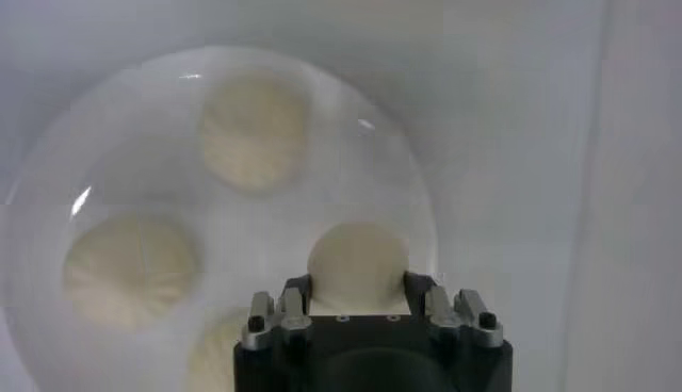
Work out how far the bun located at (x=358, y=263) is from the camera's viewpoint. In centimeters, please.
22.2
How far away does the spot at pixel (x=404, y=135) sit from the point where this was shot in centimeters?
31.3
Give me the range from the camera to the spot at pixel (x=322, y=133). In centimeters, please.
28.4
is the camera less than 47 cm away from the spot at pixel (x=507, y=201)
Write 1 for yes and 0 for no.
1
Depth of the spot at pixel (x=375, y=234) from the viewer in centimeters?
22.7
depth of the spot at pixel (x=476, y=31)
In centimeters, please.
32.5
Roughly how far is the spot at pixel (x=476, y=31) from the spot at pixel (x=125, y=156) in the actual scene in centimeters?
31.7
